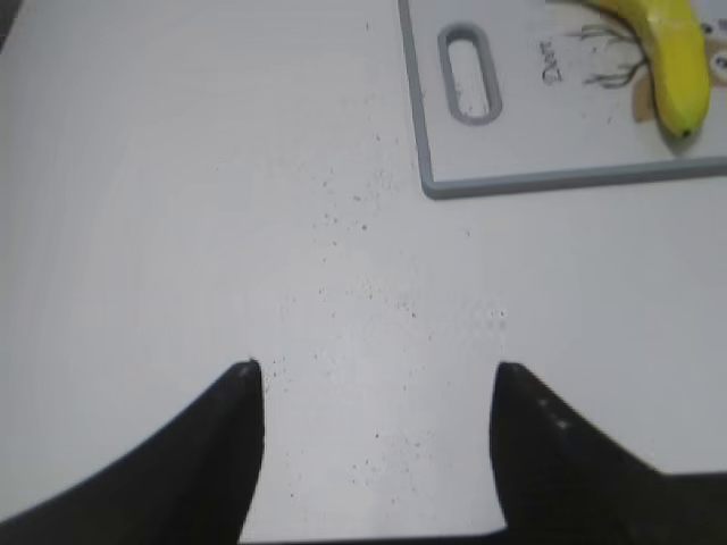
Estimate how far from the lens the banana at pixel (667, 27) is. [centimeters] 41.4
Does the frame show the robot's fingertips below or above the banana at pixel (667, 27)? below
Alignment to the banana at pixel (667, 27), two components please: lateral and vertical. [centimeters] 21.7 right; 8.5 up
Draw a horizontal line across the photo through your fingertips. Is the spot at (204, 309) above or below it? above
